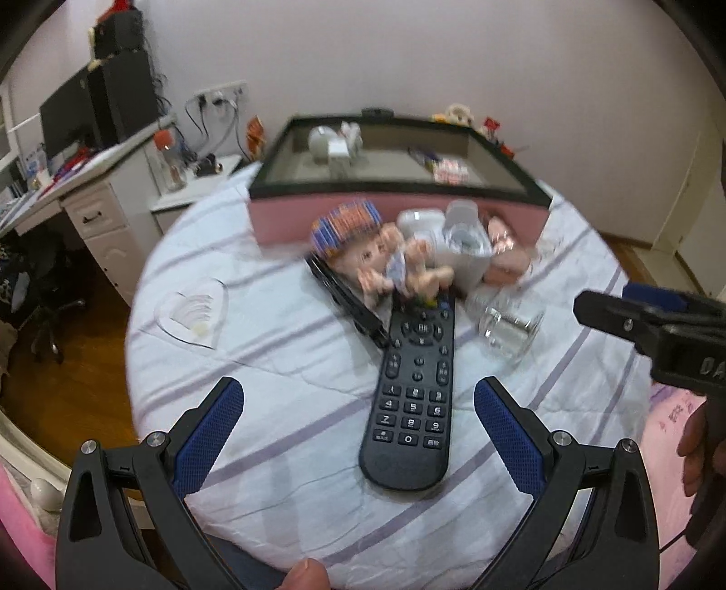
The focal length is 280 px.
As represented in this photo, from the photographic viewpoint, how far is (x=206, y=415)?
0.255 feet

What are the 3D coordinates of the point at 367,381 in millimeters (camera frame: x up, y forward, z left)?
(-49, 159, -7)

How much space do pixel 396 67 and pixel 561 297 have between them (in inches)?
44.37

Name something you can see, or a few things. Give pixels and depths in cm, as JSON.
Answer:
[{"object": "black remote", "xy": [414, 385], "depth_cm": 14.6}, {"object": "doll", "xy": [390, 260], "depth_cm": 17.9}]

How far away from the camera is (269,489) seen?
0.381ft

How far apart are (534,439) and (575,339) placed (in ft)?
0.542

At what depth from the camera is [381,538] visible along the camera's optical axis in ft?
0.330

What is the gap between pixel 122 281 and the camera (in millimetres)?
884

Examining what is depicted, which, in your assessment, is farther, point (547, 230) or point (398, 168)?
point (398, 168)

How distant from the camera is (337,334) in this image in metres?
0.180

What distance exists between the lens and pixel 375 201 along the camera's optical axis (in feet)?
0.705

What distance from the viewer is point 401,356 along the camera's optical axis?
161 mm

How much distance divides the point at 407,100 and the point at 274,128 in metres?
0.581

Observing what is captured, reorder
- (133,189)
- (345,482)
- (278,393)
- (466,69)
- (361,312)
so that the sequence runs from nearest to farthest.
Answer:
(345,482) < (278,393) < (361,312) < (133,189) < (466,69)

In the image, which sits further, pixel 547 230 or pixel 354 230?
pixel 547 230

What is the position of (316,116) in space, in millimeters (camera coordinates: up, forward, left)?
(267, 348, 59)

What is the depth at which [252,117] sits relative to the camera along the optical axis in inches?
37.67
